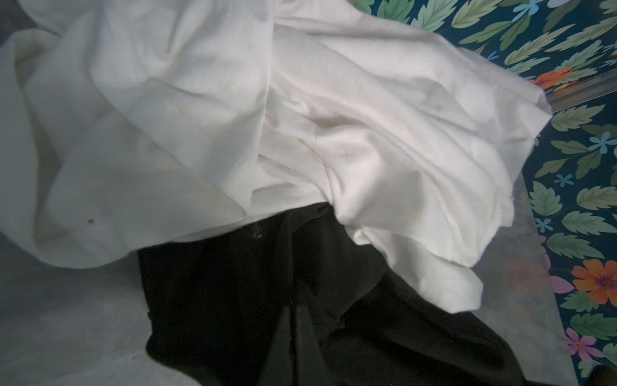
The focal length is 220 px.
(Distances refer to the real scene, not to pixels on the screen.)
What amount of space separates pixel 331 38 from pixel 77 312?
0.203 m

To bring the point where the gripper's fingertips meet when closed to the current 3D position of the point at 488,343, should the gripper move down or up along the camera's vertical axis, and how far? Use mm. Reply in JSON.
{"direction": "down", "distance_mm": 26}

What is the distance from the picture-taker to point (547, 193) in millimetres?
508

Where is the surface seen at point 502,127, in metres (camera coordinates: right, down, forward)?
(0.173, -0.054, 0.181)

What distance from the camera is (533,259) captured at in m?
0.437

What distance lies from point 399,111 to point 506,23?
306 millimetres

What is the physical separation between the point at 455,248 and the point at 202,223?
14.6 centimetres

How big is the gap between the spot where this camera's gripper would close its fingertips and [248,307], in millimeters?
22

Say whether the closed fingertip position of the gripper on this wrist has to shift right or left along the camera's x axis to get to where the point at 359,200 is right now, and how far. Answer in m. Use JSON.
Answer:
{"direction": "right", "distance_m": 0.038}

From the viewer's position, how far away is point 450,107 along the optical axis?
0.148 m

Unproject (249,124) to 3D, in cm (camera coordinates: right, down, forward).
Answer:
(-2.6, -3.6, 11.5)

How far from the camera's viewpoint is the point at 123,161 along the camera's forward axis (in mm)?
100

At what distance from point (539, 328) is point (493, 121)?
44.7cm

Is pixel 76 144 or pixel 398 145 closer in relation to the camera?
pixel 76 144

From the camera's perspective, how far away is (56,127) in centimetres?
9.8

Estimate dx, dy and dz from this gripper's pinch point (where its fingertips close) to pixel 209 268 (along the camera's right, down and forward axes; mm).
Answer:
(-43, -17, 15)

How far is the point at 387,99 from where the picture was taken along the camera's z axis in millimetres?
124

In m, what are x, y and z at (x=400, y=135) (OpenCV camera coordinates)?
(0.061, -0.033, 0.128)

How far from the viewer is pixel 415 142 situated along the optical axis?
12.8 cm

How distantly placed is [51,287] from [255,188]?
0.114m

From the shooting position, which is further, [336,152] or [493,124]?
[493,124]

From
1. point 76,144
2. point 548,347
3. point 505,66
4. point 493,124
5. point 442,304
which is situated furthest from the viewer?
point 548,347

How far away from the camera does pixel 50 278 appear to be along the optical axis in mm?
110

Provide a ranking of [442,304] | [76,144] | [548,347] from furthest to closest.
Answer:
[548,347]
[442,304]
[76,144]

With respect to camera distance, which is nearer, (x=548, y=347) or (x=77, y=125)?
(x=77, y=125)

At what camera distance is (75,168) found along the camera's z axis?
97 millimetres

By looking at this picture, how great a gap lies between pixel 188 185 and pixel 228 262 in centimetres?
4.1
